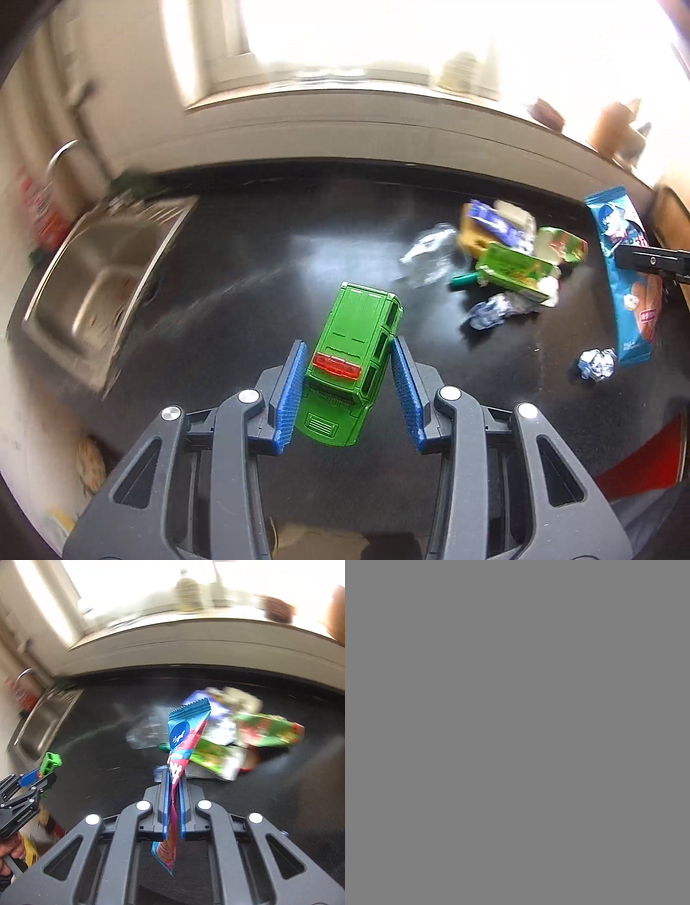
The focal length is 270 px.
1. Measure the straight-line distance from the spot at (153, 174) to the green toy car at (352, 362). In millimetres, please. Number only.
681
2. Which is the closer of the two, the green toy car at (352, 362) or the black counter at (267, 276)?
green toy car
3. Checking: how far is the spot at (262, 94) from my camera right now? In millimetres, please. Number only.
353
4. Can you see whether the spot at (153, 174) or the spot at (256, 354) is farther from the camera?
spot at (153, 174)
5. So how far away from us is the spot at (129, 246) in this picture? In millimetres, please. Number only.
406
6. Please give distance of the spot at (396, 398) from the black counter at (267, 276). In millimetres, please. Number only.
228
